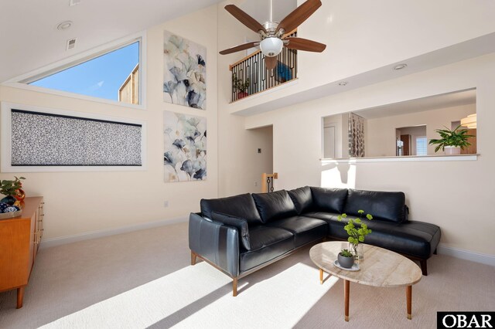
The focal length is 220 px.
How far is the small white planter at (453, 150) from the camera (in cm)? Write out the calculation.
Endpoints: (444, 150), (461, 150)
True size: about 23.7 cm
Size in pixels = 461 - 444 = 17 px
Distance = focal length * true size / size in pixels = 220 * 23.7 / 17 = 306.7 cm
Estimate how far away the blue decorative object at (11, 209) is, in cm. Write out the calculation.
Endpoints: (3, 211), (19, 209)
True size: about 14.7 cm
Size in pixels = sqrt((19 - 3)^2 + (211 - 209)^2) = 16 px
Distance = focal length * true size / size in pixels = 220 * 14.7 / 16 = 202.1 cm
